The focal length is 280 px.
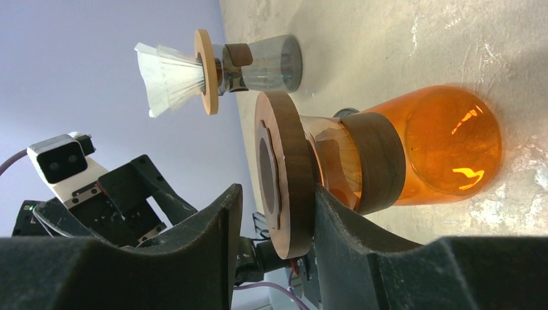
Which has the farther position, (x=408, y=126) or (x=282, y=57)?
(x=282, y=57)

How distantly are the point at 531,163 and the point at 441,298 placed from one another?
0.185m

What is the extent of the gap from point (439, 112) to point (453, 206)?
0.294 feet

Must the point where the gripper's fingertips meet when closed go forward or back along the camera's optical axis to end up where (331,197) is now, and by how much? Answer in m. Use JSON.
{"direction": "back", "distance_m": 0.031}

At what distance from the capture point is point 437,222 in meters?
0.238

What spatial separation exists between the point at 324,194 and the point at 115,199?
11.47 inches

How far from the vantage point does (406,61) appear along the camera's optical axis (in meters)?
0.238

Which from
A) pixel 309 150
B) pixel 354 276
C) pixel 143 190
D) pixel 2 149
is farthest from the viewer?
pixel 2 149

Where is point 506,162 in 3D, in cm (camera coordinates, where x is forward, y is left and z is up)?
(17.9, -14.7, -0.2)

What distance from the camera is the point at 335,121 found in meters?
0.176

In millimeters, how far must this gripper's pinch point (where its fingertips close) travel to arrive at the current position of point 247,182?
735

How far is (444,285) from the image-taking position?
3.5 cm

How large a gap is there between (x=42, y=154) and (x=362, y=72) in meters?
0.342

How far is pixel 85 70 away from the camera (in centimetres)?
75.5

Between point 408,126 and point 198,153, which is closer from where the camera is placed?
point 408,126

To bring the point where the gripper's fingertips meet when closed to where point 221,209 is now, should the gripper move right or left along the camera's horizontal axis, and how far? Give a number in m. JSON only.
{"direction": "left", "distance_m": 0.019}

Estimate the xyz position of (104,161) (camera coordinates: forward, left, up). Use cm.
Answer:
(75.6, 47.5, -0.6)

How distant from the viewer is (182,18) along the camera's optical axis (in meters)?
0.844

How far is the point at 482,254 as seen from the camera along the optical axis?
1.29 inches

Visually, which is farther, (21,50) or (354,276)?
(21,50)

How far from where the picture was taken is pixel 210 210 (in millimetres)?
104

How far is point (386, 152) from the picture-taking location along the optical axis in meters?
0.160

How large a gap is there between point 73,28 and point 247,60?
66.1 cm

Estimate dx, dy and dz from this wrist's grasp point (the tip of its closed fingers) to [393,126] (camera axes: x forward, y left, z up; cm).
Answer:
(1.8, -7.0, 3.5)

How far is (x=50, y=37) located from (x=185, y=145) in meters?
0.443

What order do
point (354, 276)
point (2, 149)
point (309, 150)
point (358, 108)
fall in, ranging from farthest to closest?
point (2, 149) > point (358, 108) > point (309, 150) > point (354, 276)

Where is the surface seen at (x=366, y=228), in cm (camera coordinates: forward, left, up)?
(8.6, -2.7, -2.1)
